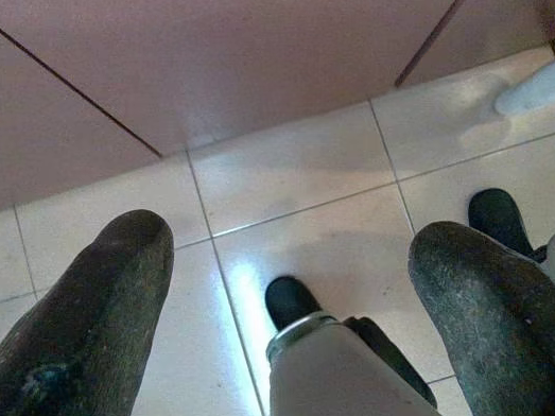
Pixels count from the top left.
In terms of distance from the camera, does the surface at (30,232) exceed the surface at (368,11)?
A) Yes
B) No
A

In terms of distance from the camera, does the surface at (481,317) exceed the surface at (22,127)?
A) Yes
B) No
B

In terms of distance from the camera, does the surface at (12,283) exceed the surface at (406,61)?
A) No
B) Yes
B

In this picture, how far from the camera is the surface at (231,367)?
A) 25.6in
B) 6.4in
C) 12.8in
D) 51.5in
A

